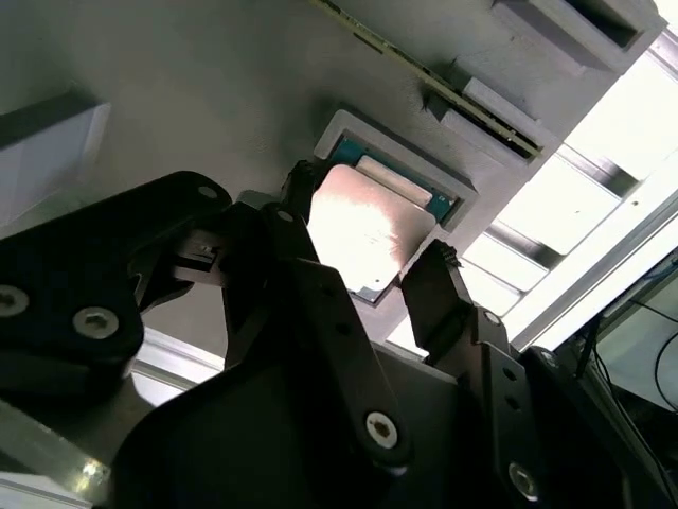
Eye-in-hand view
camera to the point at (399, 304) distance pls 18.5 centimeters
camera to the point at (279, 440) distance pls 6.3 centimeters
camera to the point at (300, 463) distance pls 6.1 centimeters
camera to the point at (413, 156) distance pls 13.9 centimeters
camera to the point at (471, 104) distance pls 11.9 centimeters
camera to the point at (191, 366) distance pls 22.0 centimeters
